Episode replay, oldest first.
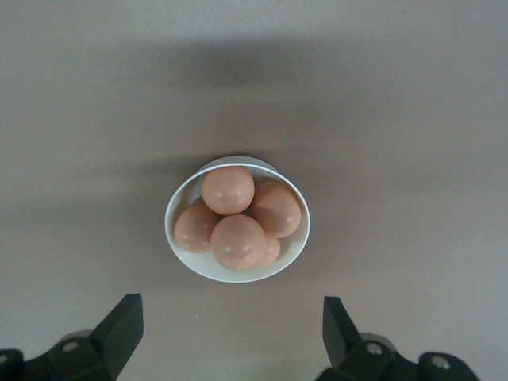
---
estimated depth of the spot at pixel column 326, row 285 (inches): 13.8
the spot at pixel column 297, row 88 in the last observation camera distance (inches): 9.7
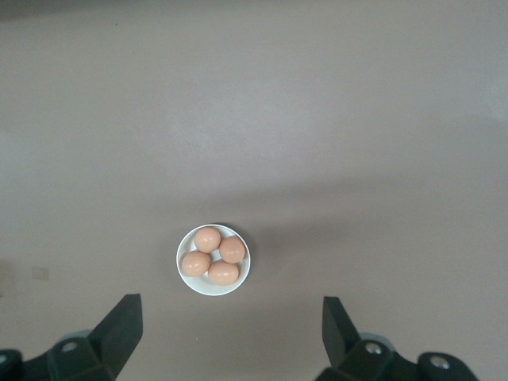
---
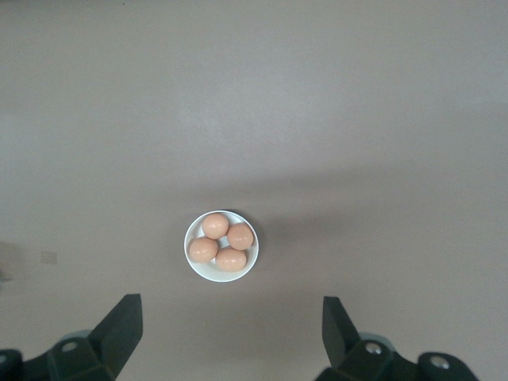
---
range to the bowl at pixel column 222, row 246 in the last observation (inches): 20.3
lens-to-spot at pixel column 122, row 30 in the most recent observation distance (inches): 19.1
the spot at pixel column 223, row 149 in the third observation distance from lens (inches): 20.2
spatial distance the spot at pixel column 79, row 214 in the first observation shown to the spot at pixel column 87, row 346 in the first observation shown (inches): 8.4
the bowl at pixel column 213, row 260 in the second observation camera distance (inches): 20.4
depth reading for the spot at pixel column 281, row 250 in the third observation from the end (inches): 10.8
